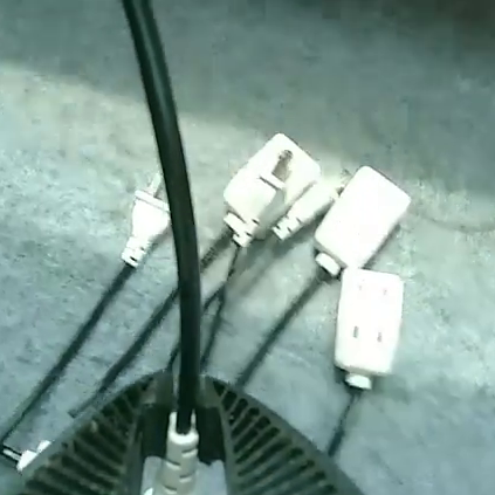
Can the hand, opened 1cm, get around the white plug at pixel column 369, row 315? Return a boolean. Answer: false
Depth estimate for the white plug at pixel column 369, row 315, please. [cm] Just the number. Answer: 26.4
